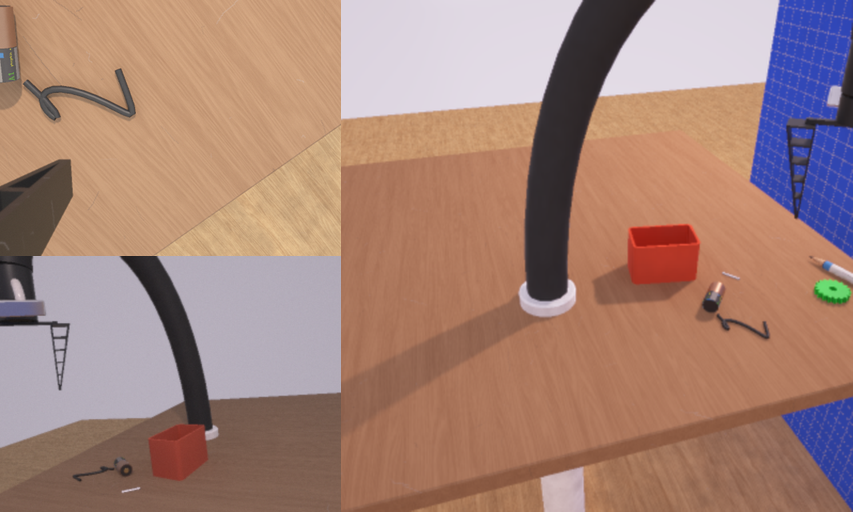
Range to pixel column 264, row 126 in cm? That's 32.3 centimeters.
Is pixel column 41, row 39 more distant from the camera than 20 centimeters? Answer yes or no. yes
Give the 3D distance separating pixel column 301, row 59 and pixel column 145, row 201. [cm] About 16.3 centimeters apart.
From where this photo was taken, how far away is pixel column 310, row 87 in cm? Approximately 31.2 centimeters.
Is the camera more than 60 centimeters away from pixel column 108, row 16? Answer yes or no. no
